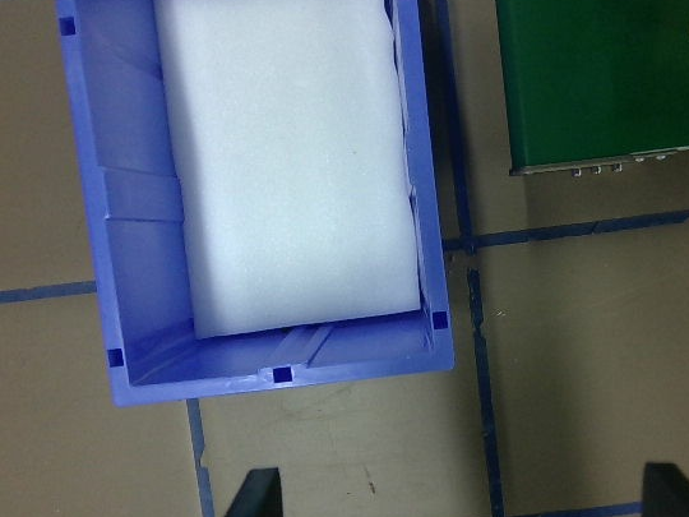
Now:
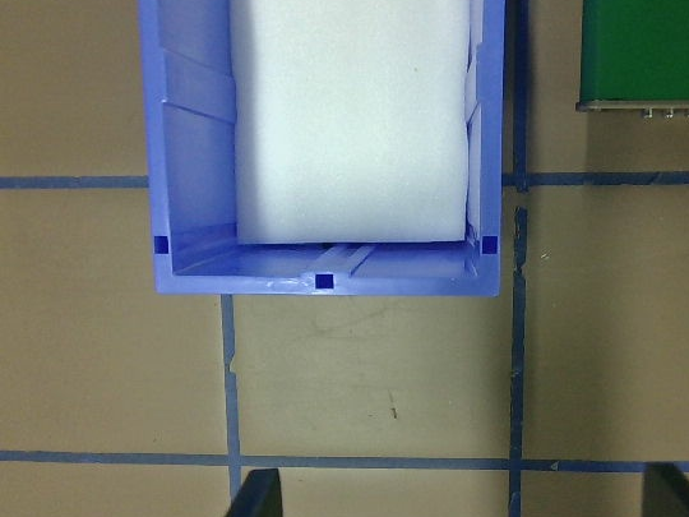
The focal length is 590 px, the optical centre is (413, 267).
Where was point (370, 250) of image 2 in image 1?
[330, 330]
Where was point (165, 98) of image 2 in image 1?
[107, 214]
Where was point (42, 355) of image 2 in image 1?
[6, 473]
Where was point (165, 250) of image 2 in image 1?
[120, 363]
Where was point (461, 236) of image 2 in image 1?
[417, 306]
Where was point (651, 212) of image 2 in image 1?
[596, 260]
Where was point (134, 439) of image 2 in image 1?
out of view
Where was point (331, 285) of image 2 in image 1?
[289, 378]
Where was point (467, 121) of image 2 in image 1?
[409, 196]
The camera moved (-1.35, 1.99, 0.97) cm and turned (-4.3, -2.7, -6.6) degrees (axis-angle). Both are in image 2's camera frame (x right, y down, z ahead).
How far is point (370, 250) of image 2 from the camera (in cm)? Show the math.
In image 1: (330, 330)
Lens distortion: small
With the camera's turn undone = (330, 330) rotated by (4.3, 2.7, 6.6) degrees = (354, 277)
Parallax in y = 277 - 250 = 27 px
Pixels from centre = 277 - 267 = 10 px
Depth = (focal length · move down - pixels from centre · move ahead) / parallax = (590 · 1.99 - 10 · 0.97) / 27 = (1174.1 - 9.7) / 27 = 1164.4 / 27 = 43.1 cm
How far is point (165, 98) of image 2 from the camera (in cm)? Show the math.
In image 1: (107, 214)
Lens distortion: small
With the camera's turn undone = (107, 214) rotated by (4.3, 2.7, 6.6) degrees = (149, 138)
Parallax in y = 138 - 98 = 40 px
Pixels from centre = 138 - 267 = -129 px
Depth = (focal length · move down - pixels from centre · move ahead) / parallax = (590 · 1.99 - (-129) · 0.97) / 40 = (1174.1 - (-125.13)) / 40 = 1299.23 / 40 = 32.5 cm
